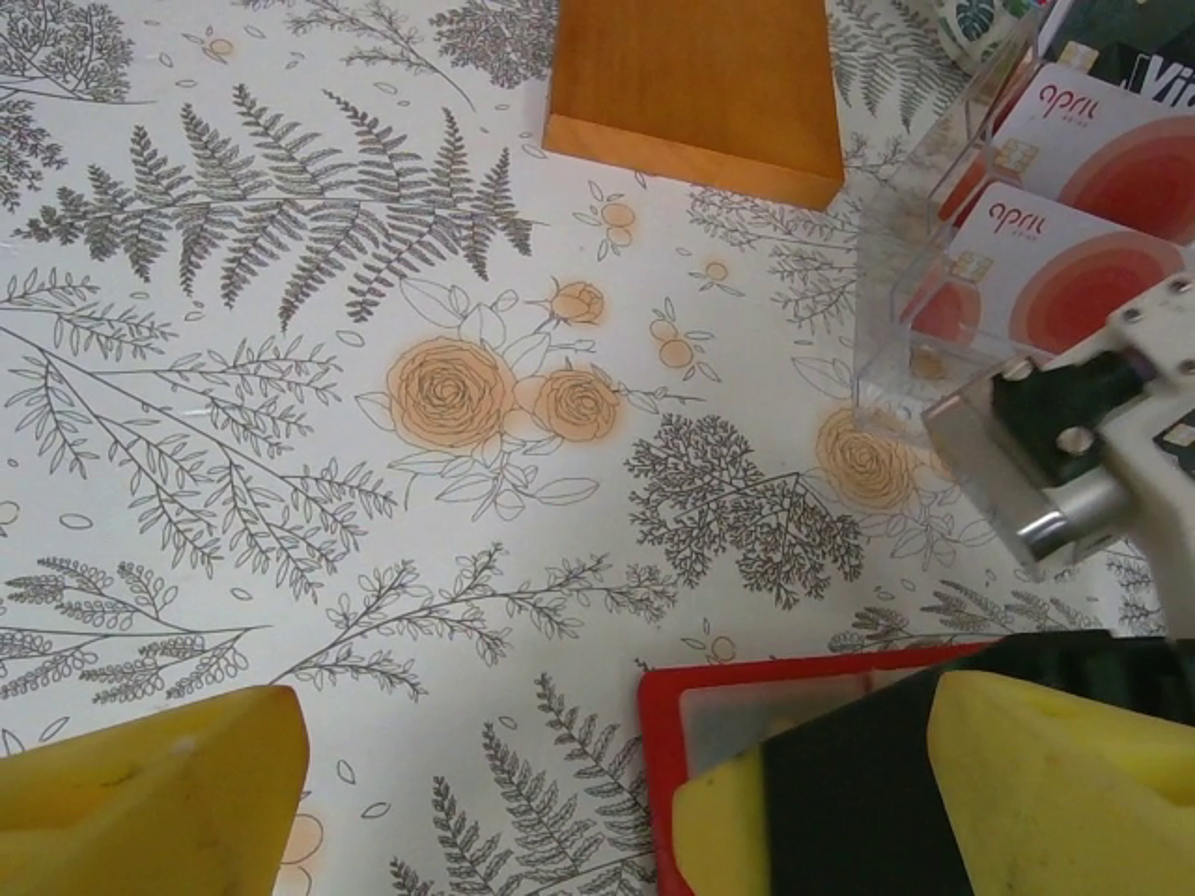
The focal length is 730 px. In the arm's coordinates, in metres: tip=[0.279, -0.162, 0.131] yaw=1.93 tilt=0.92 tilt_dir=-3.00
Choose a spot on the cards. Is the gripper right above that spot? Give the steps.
Cards: pixel (1102, 187)
Where the gripper would land: (501, 754)
Error right in the picture ≈ 0.180 m
Error up in the picture ≈ 0.170 m
Picture right, in the arm's axes = (cos(yaw), sin(yaw)) = (cos(1.93), sin(1.93)) = (-0.352, 0.936)
Picture up, in the arm's axes = (-sin(yaw), cos(yaw)) = (-0.936, -0.352)
Move = error right · picture right + error up · picture up = 0.180 · (-0.352, 0.936) + 0.170 · (-0.936, -0.352) = (-0.222, 0.109) m
Goal = tip + move = (0.279, -0.162) + (-0.222, 0.109) = (0.057, -0.053) m
Distance to move = √((-0.222)² + 0.109²) = 0.247 m
Lined up (within 0.02 m)? 0.247 ≥ 0.02, so no
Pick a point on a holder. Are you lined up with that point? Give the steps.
Holder: pixel (785, 669)
Where the gripper would land: (501, 754)
Error right in the picture ≈ 0.083 m
Error up in the picture ≈ 0.023 m
Picture right, in the arm's axes = (cos(yaw), sin(yaw)) = (cos(1.93), sin(1.93)) = (-0.352, 0.936)
Picture up, in the arm's axes = (-sin(yaw), cos(yaw)) = (-0.936, -0.352)
Move = error right · picture right + error up · picture up = 0.083 · (-0.352, 0.936) + 0.023 · (-0.936, -0.352) = (-0.051, 0.070) m
Goal = tip + move = (0.279, -0.162) + (-0.051, 0.070) = (0.228, -0.092) m
Distance to move = √((-0.051)² + 0.070²) = 0.087 m
Lined up (within 0.02 m)? 0.087 ≥ 0.02, so no
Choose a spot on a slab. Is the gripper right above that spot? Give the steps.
Slab: pixel (691, 75)
Where the gripper would land: (501, 754)
Error right in the picture ≈ 0.061 m
Error up in the picture ≈ 0.253 m
Picture right, in the arm's axes = (cos(yaw), sin(yaw)) = (cos(1.93), sin(1.93)) = (-0.352, 0.936)
Picture up, in the arm's axes = (-sin(yaw), cos(yaw)) = (-0.936, -0.352)
Move = error right · picture right + error up · picture up = 0.061 · (-0.352, 0.936) + 0.253 · (-0.936, -0.352) = (-0.258, -0.032) m
Goal = tip + move = (0.279, -0.162) + (-0.258, -0.032) = (0.021, -0.194) m
Distance to move = √((-0.258)² + (-0.032)²) = 0.260 m
Lined up (within 0.02 m)? 0.260 ≥ 0.02, so no
